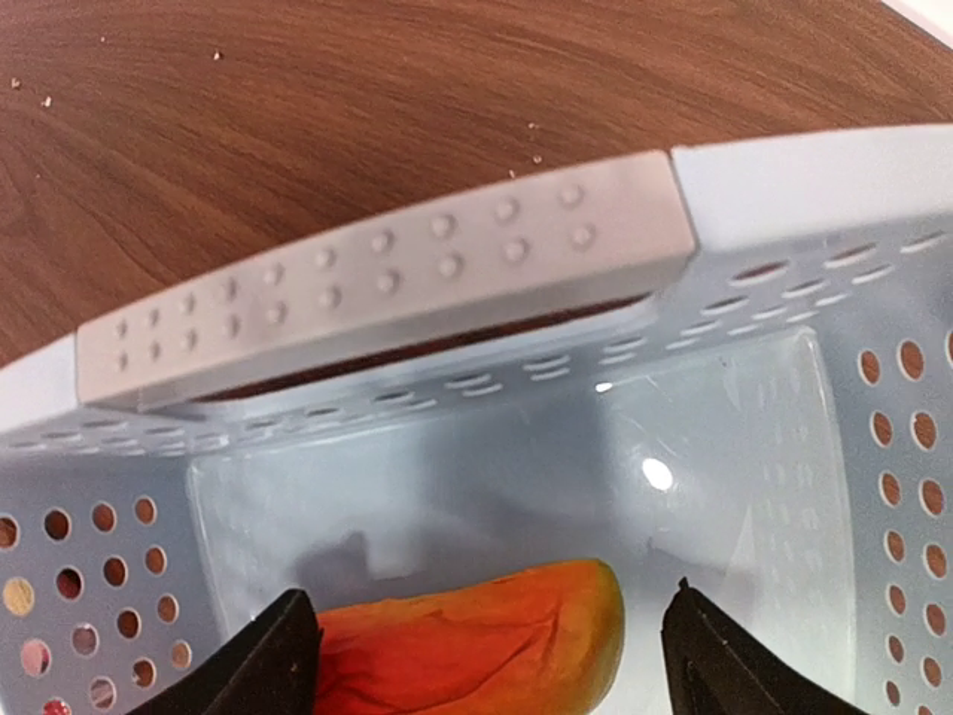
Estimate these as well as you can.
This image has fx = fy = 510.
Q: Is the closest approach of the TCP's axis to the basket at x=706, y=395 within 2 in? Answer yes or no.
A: no
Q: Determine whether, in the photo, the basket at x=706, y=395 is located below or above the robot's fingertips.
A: above
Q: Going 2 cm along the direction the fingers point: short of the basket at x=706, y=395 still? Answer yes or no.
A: yes
